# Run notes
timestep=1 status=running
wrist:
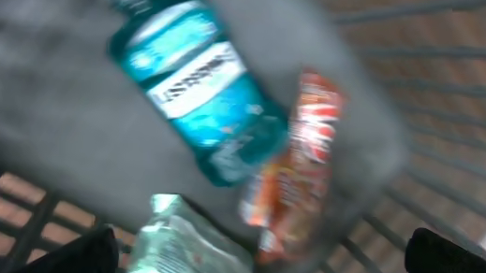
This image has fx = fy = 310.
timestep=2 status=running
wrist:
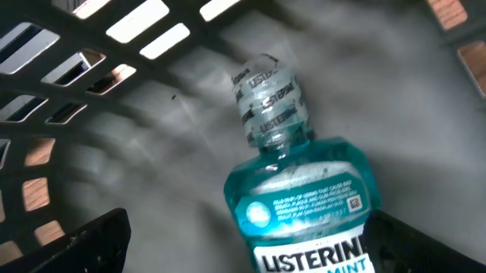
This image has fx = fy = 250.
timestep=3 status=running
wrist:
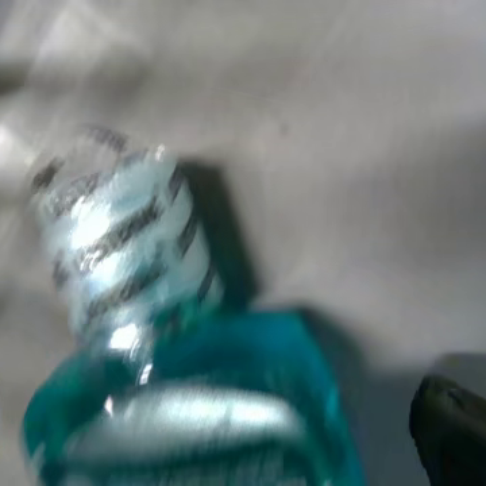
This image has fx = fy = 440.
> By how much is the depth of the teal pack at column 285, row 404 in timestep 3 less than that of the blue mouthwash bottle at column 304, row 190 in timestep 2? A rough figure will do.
1 inch.
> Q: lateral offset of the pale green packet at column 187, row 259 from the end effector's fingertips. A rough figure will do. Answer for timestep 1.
Left 2 inches.
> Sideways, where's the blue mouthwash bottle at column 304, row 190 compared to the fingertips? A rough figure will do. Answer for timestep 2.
Right 1 inch.
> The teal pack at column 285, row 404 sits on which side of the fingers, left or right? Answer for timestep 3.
Right.
